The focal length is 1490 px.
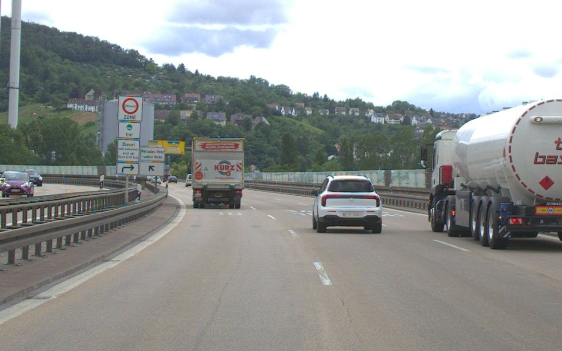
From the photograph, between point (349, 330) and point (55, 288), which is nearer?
point (349, 330)

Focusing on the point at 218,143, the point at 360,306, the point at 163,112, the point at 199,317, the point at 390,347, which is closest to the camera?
the point at 390,347

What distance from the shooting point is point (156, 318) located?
16387mm

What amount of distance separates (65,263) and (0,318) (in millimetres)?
8200

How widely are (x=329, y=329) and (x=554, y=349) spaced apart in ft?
8.31

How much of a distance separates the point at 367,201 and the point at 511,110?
16.8 feet

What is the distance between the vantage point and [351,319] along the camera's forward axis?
16.5m

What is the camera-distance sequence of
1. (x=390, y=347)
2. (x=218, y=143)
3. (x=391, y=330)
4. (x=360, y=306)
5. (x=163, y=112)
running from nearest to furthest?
1. (x=390, y=347)
2. (x=391, y=330)
3. (x=360, y=306)
4. (x=163, y=112)
5. (x=218, y=143)

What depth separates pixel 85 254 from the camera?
27.5 meters

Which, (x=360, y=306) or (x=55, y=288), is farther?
(x=55, y=288)

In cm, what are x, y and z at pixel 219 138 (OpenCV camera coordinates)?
(-303, -179, 7363)

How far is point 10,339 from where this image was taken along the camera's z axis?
14051 millimetres

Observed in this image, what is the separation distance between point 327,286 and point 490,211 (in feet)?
51.7

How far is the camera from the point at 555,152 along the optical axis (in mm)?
31824

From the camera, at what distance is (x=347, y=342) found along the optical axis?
46.2ft

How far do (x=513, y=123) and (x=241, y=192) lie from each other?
40435 mm

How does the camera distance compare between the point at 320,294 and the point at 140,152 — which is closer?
the point at 320,294

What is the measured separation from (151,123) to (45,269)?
1046 inches

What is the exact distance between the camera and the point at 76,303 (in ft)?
59.3

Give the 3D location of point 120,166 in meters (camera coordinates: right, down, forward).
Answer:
(-5.30, -0.30, 49.30)

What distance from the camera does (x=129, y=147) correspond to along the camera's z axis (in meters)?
49.0

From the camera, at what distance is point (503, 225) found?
34.3m

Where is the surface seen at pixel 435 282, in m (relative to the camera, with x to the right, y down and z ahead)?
(2.34, 1.61, 22.54)
